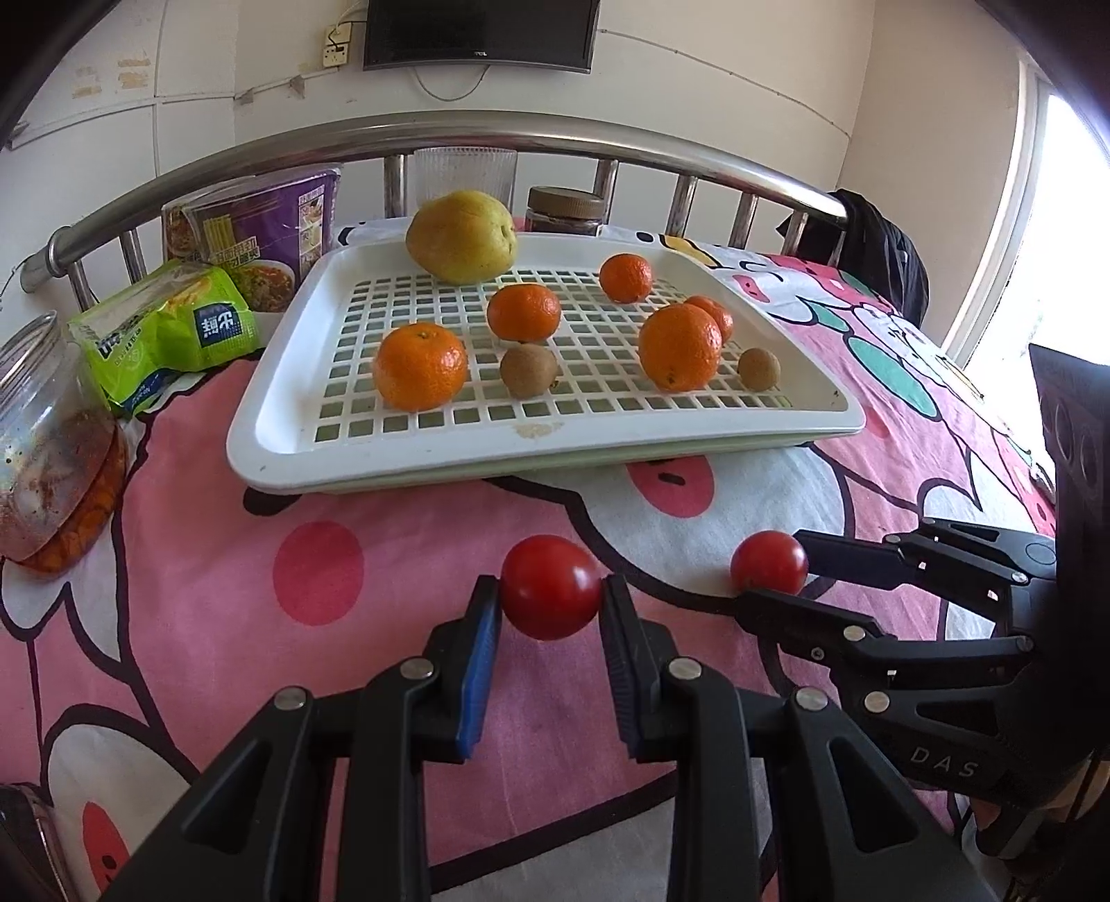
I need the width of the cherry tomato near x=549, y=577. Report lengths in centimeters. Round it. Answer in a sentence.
To fit around the cherry tomato near x=549, y=577, the fingers should spread 3 cm.
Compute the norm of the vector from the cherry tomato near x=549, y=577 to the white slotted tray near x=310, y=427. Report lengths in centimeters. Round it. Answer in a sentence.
The vector from the cherry tomato near x=549, y=577 to the white slotted tray near x=310, y=427 has a length of 13 cm.
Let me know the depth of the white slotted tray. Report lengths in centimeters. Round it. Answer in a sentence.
From where the picture was taken, the white slotted tray is about 17 cm away.
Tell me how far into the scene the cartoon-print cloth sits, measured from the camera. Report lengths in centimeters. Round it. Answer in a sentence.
The camera is separated from the cartoon-print cloth by 12 cm.
